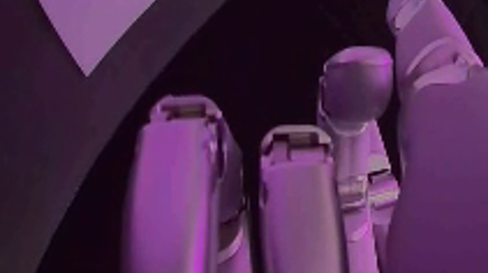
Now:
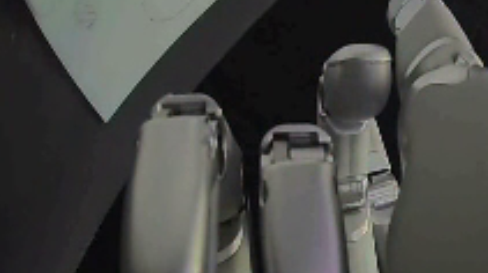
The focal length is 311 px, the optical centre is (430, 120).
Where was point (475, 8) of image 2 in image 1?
out of view
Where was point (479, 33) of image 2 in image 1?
[473, 15]
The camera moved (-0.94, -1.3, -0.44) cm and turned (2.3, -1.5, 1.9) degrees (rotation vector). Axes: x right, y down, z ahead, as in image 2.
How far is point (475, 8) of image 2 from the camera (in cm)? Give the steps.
In image 1: out of view, so can't triangulate
Estimated depth ≈ 96.7 cm
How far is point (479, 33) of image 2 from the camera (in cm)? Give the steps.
In image 1: (473, 15)
Lens distortion: too large to triangulate
Estimated depth ≈ 93.4 cm
